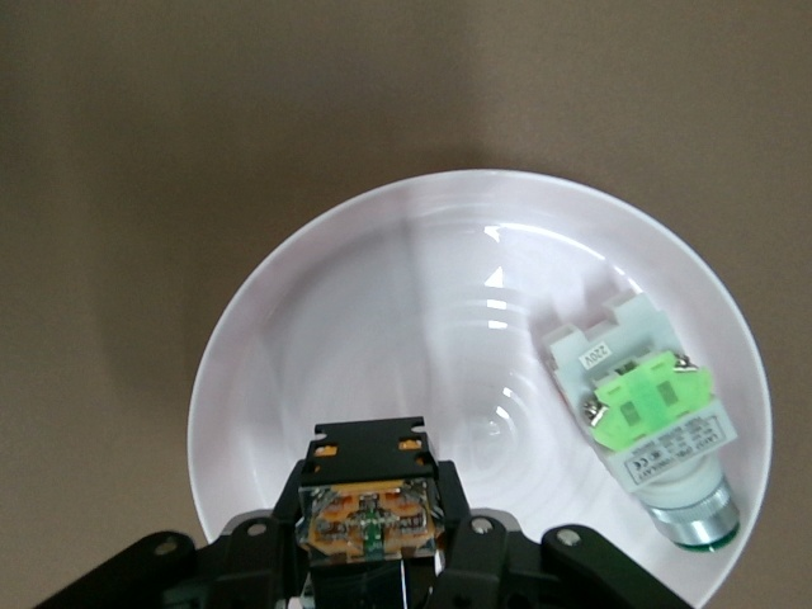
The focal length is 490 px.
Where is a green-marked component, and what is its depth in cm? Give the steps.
Pixel: (661, 390)
Edges: (594, 425), (703, 367)
Span in the image = √((703 - 594)² + (425 - 367)²) = 123 px
Physical span ≈ 3.4 cm
Depth = focal length · physical span / span in the image = 490 · 3.4 / 123 = 13.5 cm
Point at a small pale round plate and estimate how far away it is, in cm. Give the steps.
Pixel: (412, 301)
Edges: (212, 335), (769, 410)
Span in the image = √((769 - 212)² + (410 - 335)²) = 562 px
Physical span ≈ 17.2 cm
Depth = focal length · physical span / span in the image = 490 · 17.2 / 562 = 15.0 cm
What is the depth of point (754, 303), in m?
0.164
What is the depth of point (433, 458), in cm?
13.0
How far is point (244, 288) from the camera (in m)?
0.147
